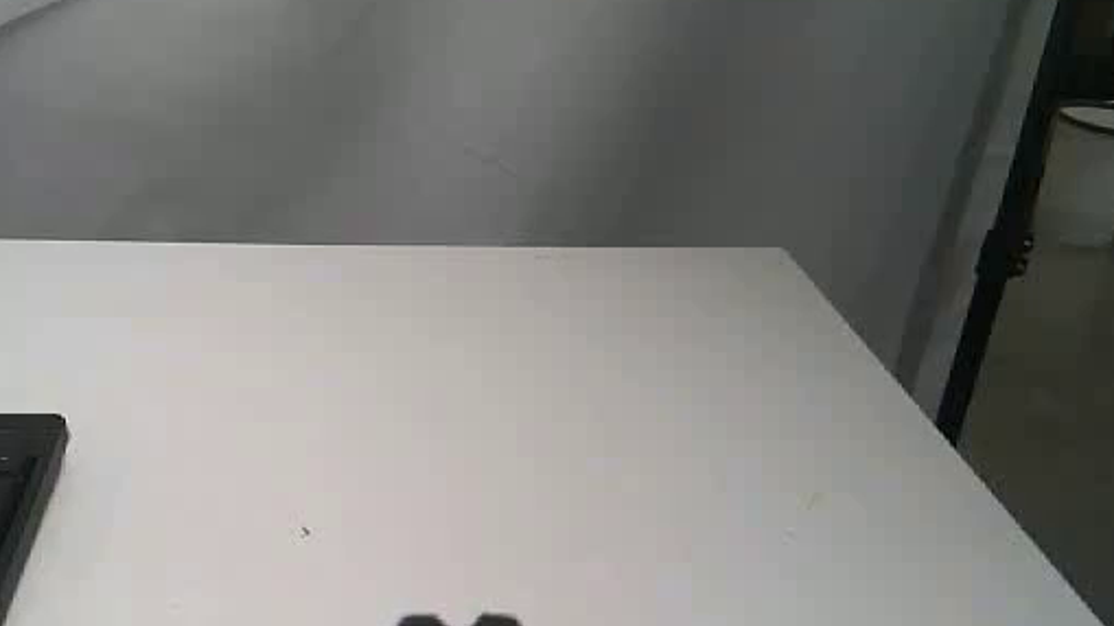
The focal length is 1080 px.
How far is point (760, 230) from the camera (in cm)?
91.9
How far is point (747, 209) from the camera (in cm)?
90.8
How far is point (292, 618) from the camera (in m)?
0.38
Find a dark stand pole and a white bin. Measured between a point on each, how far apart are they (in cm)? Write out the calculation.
Dark stand pole: at (1020, 204), depth: about 86.8 cm
White bin: at (1101, 169), depth: about 276.2 cm
Difference in the image plane: about 131.3 cm
Depth difference = 276.2 - 86.8 = 189.4 cm
Distance = sqrt(difference in the image plane^2 + depth difference^2) = sqrt(131.3^2 + 189.4^2) = 230.5 cm
